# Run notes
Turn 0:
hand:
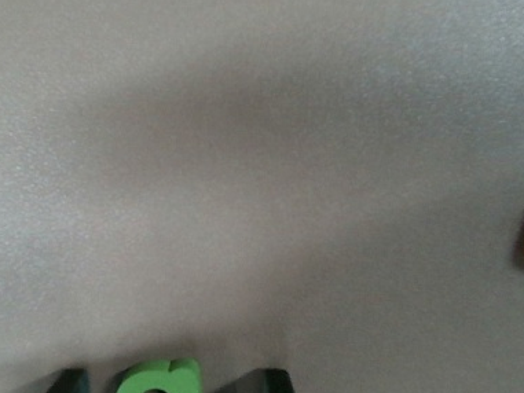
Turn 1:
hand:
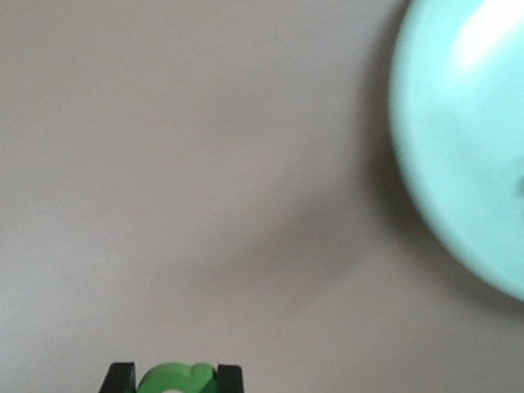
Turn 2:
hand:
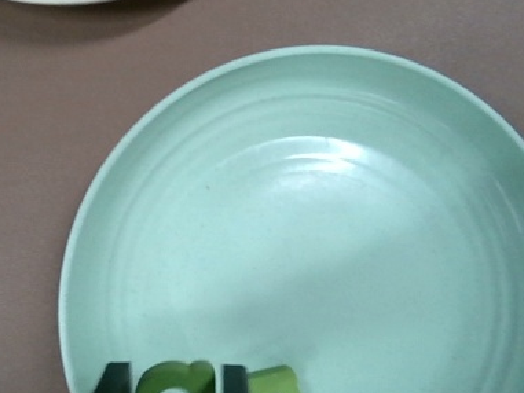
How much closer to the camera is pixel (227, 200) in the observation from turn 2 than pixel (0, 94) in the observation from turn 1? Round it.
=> 0.03m
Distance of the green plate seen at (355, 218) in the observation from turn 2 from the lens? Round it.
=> 0.23m
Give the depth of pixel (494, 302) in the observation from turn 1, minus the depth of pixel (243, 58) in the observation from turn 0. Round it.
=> 0.13m
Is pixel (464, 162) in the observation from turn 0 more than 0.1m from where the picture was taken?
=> yes
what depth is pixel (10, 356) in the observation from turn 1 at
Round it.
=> 0.26m
